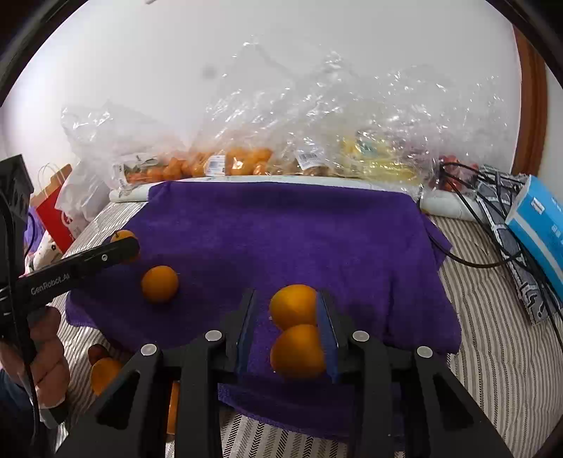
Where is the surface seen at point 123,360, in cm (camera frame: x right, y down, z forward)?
(-13.9, 10.4, 12.5)

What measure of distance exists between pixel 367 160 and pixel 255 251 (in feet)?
0.56

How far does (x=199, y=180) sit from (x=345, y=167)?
197 mm

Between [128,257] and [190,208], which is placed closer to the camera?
[128,257]

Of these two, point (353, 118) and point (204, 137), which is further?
point (204, 137)

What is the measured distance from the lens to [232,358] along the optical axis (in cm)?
6.7

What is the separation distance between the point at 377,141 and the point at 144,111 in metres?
0.41

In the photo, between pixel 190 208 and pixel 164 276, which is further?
pixel 190 208

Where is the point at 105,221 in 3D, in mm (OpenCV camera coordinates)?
(-360, -36, 322)

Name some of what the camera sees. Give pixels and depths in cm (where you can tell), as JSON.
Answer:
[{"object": "loose orange", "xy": [160, 283], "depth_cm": 15.8}, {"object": "striped cover", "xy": [492, 317]}]

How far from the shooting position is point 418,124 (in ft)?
0.68

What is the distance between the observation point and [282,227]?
0.750ft

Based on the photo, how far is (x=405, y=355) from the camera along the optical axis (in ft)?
0.22

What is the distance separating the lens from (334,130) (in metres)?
0.27

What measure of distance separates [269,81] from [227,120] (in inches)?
3.88

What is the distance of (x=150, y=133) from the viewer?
0.32 meters

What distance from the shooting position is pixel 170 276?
0.17 meters

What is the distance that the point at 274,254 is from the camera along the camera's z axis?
8.00 inches
